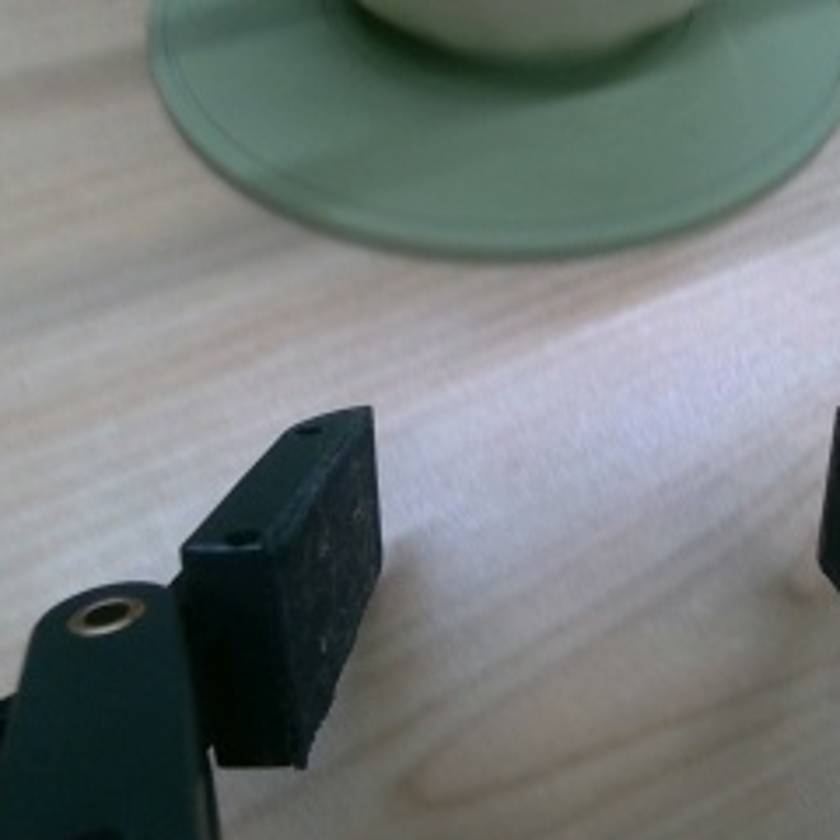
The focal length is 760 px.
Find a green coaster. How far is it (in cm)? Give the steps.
Pixel: (421, 148)
Edges: (180, 127), (834, 127)
Span in pixels = 834 - 180 = 654 px
Real span ≈ 13.0 cm
Distance = focal length × real span / span in pixels = 760 × 13.0 / 654 = 15.1 cm
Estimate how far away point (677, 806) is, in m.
0.095
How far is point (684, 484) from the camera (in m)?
0.117
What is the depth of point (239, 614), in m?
0.065
